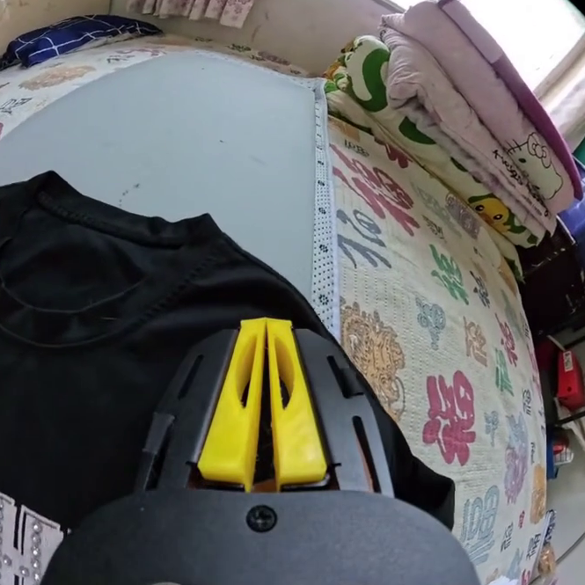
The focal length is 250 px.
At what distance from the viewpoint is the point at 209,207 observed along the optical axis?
0.247 m

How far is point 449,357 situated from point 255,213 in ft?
1.108

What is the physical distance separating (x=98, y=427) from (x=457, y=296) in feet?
1.810

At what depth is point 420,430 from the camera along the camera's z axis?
245 mm

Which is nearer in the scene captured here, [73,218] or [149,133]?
[73,218]

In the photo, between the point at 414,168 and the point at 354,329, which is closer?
the point at 354,329

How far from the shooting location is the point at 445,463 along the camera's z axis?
24.4 cm

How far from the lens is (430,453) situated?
0.784 ft

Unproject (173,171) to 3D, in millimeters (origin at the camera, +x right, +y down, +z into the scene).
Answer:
(-132, -144, 252)

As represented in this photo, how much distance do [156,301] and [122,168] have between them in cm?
18.6

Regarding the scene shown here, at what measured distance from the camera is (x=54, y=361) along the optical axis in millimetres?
111

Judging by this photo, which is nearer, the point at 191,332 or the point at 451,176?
the point at 191,332

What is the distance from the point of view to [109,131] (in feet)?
0.814

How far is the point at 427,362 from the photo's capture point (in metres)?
0.299

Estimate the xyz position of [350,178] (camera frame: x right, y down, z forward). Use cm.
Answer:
(11.3, -21.8, 45.1)

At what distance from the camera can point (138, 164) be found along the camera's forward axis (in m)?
0.236

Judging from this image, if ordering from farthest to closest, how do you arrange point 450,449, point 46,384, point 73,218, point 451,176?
point 451,176
point 450,449
point 73,218
point 46,384

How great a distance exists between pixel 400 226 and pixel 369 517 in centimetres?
47.6

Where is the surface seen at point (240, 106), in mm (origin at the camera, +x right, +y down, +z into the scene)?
(-91, -380, 424)

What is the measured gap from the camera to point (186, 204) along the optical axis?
0.235 metres

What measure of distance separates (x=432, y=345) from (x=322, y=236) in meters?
0.214

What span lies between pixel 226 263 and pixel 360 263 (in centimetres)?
18.6

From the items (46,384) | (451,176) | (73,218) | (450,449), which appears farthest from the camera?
(451,176)
